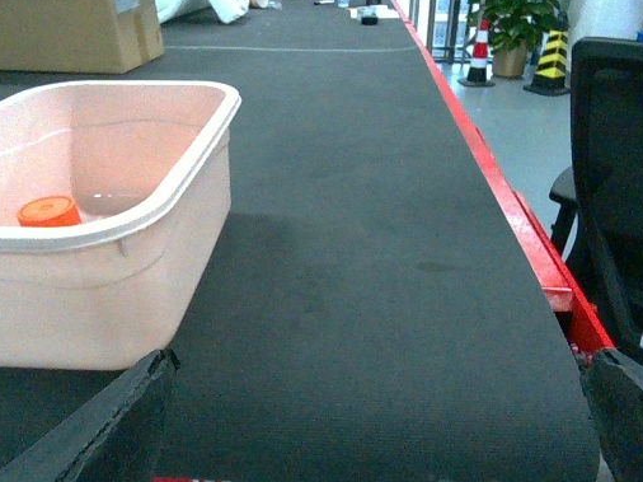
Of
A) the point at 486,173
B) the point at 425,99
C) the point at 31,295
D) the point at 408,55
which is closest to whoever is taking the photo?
the point at 31,295

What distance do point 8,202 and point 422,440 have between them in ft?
1.44

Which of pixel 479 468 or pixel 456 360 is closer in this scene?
pixel 479 468

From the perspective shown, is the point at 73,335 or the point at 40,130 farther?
the point at 40,130

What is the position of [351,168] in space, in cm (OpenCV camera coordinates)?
(4.4, -10.6, 74.4)

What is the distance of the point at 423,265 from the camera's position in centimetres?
51.8

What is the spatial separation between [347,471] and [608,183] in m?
0.76

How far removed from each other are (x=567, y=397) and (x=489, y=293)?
0.419 ft

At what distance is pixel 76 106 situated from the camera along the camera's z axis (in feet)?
1.83

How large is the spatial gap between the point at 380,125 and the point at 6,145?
0.60 m

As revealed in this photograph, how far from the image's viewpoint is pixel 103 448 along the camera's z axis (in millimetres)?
78

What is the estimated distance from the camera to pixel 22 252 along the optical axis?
29.1 centimetres

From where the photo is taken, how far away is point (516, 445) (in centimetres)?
35.0

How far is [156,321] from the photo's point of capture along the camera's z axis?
371 mm

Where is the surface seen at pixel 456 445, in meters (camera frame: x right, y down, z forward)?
(0.095, 0.144, 0.353)

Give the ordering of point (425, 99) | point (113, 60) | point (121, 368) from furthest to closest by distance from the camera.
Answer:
point (113, 60) > point (425, 99) > point (121, 368)

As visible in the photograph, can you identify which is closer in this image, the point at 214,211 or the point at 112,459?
the point at 112,459

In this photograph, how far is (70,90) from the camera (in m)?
0.55

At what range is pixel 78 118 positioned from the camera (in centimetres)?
56.5

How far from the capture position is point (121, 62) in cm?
123.3

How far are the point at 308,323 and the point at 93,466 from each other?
36.5 cm

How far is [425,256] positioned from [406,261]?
0.080 feet

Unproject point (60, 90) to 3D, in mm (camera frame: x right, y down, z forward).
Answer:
(-279, -160, 547)
